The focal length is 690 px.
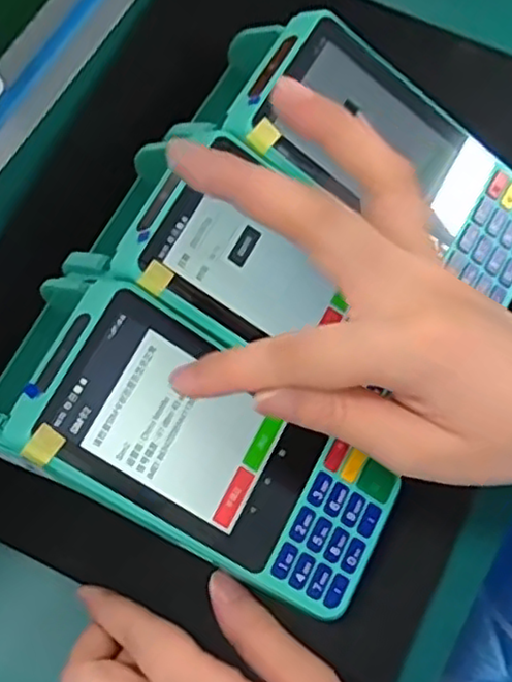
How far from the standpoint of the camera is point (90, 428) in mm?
242

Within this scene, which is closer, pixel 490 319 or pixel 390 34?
pixel 490 319

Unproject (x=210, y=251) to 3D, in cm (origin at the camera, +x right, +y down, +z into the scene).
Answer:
(-1.9, -3.3, 27.8)

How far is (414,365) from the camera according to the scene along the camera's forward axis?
8.46 inches

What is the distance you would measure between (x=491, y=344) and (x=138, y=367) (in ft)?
0.40

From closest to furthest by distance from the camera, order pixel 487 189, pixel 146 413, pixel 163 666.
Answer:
pixel 163 666
pixel 146 413
pixel 487 189

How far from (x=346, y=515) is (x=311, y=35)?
0.673ft

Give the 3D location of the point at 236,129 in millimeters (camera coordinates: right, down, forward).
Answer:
(-9, -83, 298)

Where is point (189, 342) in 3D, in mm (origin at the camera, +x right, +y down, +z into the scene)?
(-26, 2, 266)

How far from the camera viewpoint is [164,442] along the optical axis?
9.95 inches

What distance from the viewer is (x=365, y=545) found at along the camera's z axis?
27.2 cm

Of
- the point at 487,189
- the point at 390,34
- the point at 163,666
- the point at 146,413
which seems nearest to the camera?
the point at 163,666

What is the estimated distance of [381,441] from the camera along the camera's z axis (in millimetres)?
228

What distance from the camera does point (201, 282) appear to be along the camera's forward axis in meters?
0.27

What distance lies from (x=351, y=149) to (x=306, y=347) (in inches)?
2.47

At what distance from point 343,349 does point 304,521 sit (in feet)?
0.27

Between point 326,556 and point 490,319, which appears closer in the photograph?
point 490,319

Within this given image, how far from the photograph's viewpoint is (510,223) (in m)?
0.34

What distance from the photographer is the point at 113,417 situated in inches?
9.74

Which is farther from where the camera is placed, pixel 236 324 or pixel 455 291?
pixel 236 324

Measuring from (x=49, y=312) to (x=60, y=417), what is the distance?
7.0 centimetres

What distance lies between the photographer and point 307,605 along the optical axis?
0.843 ft

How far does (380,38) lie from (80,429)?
0.931ft
